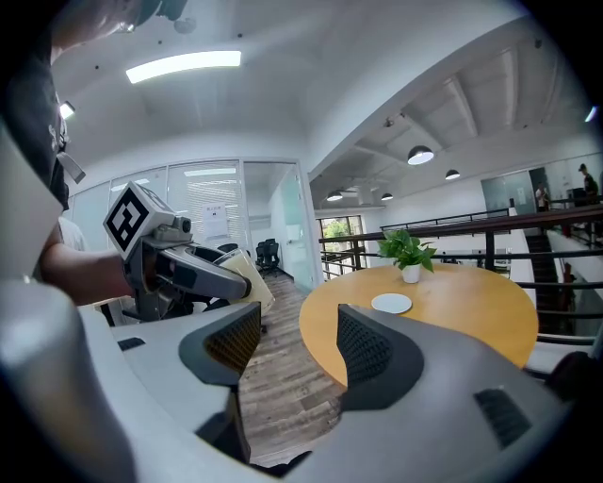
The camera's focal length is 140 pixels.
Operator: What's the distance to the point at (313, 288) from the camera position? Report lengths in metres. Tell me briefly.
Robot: Maybe 2.28 m.
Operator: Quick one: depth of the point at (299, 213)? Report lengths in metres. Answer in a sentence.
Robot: I'd say 2.46 m.
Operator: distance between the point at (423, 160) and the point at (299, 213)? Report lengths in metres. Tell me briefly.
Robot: Best guess: 2.59 m.
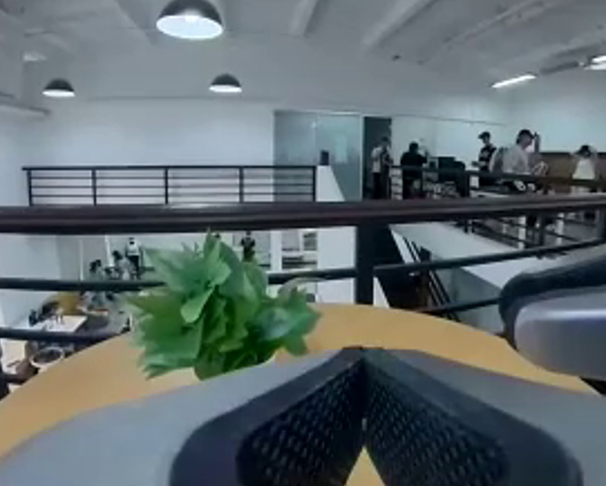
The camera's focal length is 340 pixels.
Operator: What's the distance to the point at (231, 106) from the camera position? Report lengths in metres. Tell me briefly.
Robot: Maybe 5.89 m.
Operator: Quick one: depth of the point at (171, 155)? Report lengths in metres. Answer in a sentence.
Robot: I'd say 5.98 m.
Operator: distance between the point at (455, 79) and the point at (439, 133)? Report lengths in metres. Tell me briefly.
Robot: Best guess: 1.22 m.
